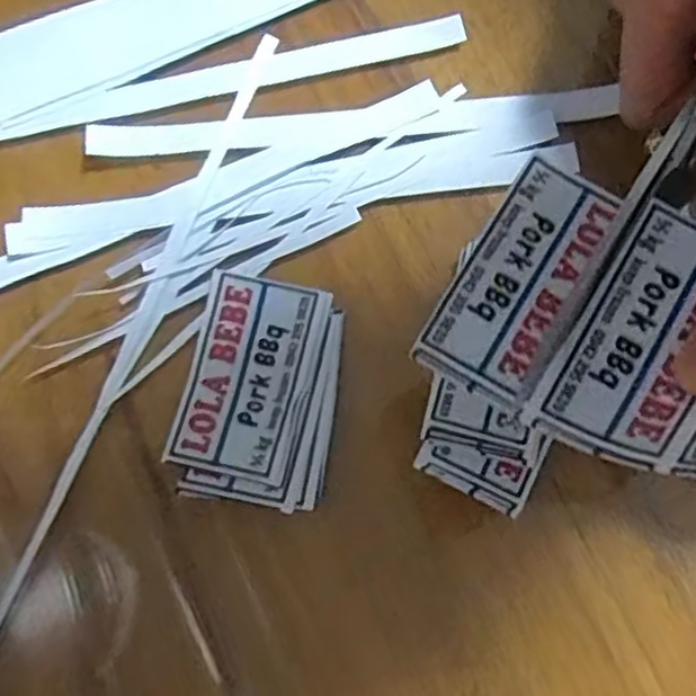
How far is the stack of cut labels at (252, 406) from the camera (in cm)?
27.5
